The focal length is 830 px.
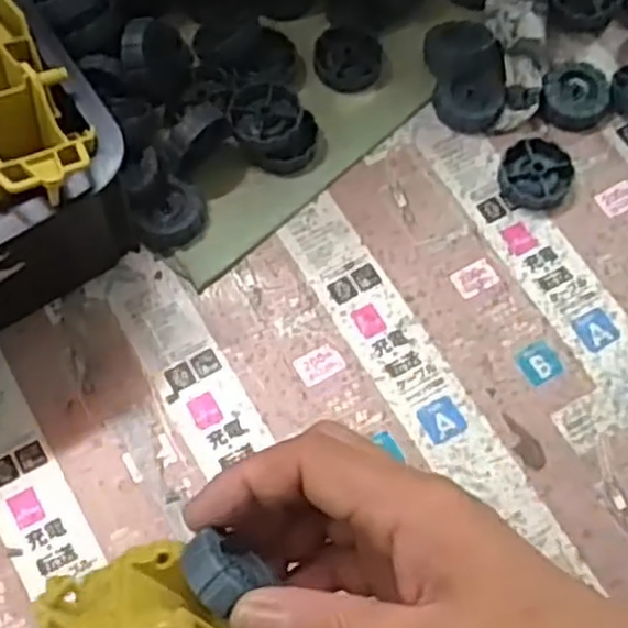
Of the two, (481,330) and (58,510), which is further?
(481,330)

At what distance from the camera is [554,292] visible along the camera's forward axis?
439 millimetres

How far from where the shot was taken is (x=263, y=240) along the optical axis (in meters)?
0.443

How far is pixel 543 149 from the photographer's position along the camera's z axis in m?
0.463

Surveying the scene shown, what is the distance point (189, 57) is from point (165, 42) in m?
0.016

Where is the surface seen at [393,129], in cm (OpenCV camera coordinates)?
(4.4, -10.3, 47.5)

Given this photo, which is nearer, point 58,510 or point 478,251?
point 58,510

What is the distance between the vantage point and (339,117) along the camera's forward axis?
472 mm

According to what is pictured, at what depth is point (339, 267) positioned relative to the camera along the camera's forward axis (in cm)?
44.0

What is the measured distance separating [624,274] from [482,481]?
0.137 metres

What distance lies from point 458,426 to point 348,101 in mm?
195

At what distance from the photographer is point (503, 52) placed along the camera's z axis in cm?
47.8

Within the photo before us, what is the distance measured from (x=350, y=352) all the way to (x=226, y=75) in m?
0.174

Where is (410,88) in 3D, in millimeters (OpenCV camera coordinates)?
(55, -128, 481)

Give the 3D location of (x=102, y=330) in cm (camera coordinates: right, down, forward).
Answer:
(-10.8, 0.9, 42.0)

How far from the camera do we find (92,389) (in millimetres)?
407

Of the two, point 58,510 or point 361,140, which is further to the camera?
point 361,140

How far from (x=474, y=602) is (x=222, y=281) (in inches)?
9.33

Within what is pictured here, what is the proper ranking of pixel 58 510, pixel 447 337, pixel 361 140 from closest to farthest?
pixel 58 510 < pixel 447 337 < pixel 361 140

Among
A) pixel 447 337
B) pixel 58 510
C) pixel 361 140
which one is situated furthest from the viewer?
pixel 361 140

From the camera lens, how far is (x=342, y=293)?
1.423 feet

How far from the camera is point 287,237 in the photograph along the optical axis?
0.446 m

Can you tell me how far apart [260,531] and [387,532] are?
65 millimetres
